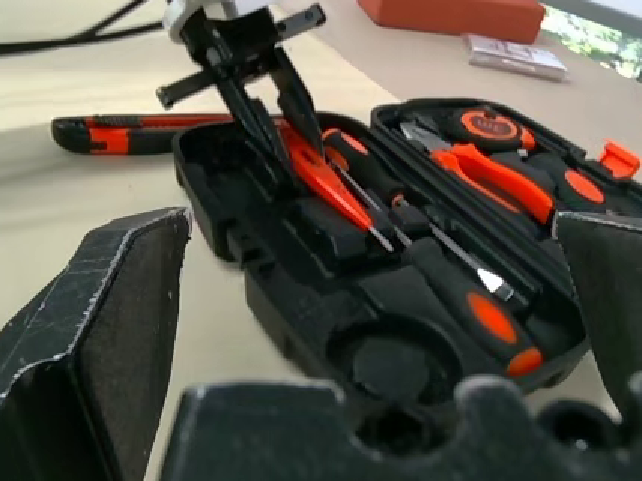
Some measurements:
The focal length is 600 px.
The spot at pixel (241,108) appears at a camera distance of 341 millimetres.
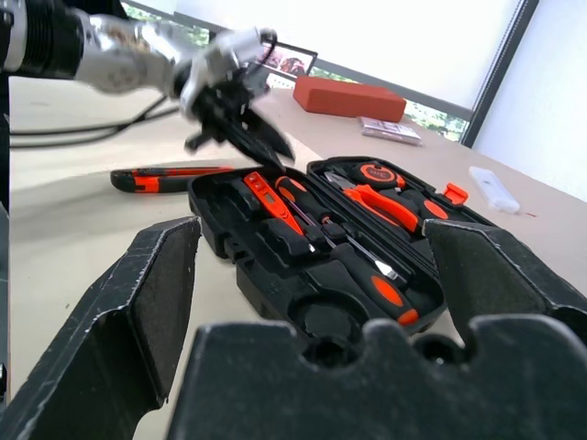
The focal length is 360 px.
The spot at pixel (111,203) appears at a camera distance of 350 millimetres.
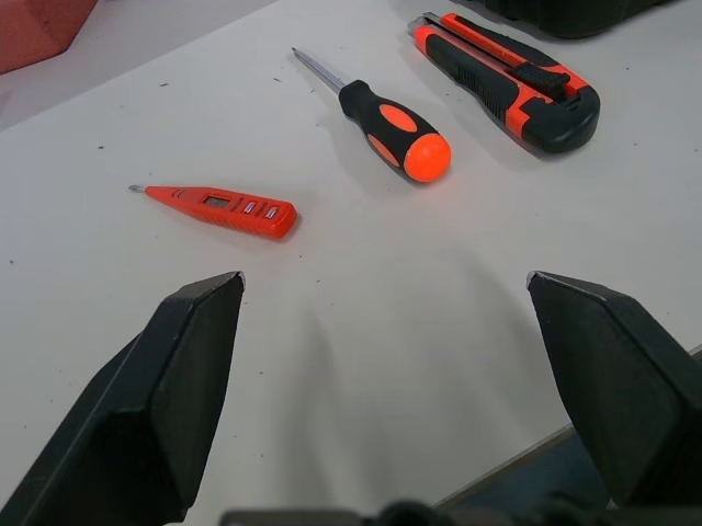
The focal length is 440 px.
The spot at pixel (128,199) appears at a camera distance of 224 millimetres.
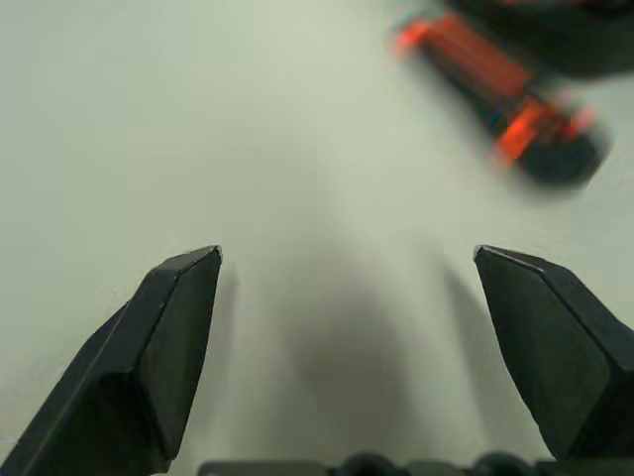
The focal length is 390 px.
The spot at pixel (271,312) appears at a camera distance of 111 millimetres.
